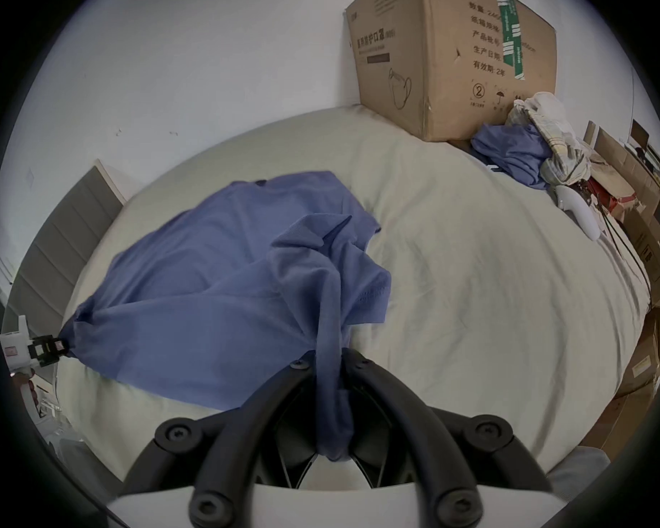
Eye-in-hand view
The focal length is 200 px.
Please report the distance between the lens and point (492, 182). A rough figure will do. Spell it out. Answer: Ten inches
Determine whether point (415, 387) or point (182, 321) is closer to the camera. Answer: Point (415, 387)
What's the distance to point (216, 313) from the camera position? A rough figure will do. Spell it out. Answer: Eight inches
I want to know how far point (480, 220) is from the camera. A rough figure will do. Spell it out. Answer: Nine inches
Check: point (467, 303) nearer than 14 inches to camera? Answer: Yes
What's the depth of point (435, 369) in this frame? A rough figure will do. Spell it out. Answer: Five inches
